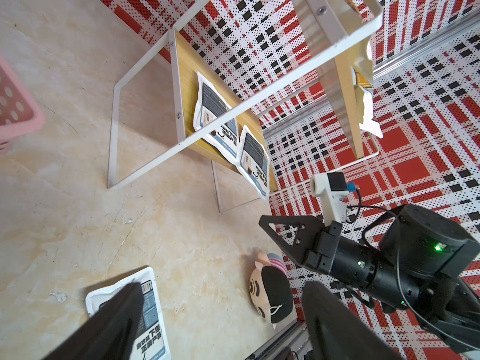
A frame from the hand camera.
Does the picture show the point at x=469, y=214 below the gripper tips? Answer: No.
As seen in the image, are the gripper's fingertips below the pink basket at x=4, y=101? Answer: Yes.
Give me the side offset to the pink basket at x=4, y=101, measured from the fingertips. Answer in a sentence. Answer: Laterally, the pink basket at x=4, y=101 lies away from the gripper tips by 21.4 centimetres left.
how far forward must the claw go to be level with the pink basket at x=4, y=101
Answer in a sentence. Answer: The remaining forward travel before the fingers are even with the pink basket at x=4, y=101 is 14.6 centimetres.
